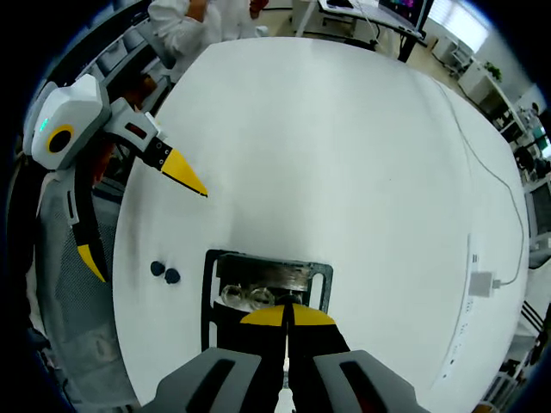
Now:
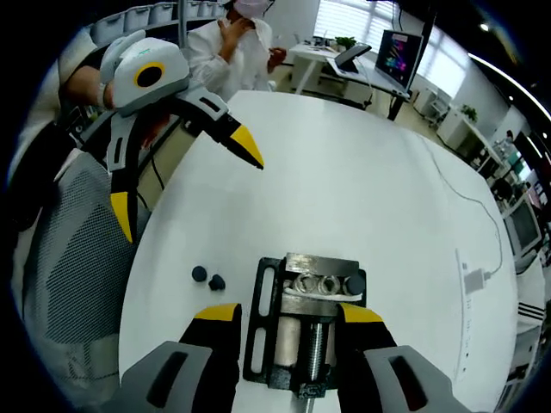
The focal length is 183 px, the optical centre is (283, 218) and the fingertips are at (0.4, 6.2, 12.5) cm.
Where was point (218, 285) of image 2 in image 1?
[173, 278]
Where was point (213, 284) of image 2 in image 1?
[169, 278]
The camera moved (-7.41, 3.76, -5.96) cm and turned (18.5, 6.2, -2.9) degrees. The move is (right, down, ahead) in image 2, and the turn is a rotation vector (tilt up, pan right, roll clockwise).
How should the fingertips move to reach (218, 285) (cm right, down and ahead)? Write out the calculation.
In image 1: (173, 278)
Lens distortion: too large to triangulate
Depth ~ 18.1 cm
Right of the camera ~ -7.2 cm
Down from the camera ~ 7.3 cm
Offset = (right, down, depth) - fingertips = (-7.2, 7.3, 18.1) - (0.4, 6.2, 12.5) = (-7.6, 1.1, 5.6) cm
Between the fingers? no
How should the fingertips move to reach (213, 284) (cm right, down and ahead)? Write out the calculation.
In image 1: (169, 278)
Lens distortion: too large to triangulate
Depth ~ 17.9 cm
Right of the camera ~ -7.6 cm
Down from the camera ~ 7.3 cm
Offset = (right, down, depth) - fingertips = (-7.6, 7.3, 17.9) - (0.4, 6.2, 12.5) = (-8.0, 1.1, 5.4) cm
Between the fingers? no
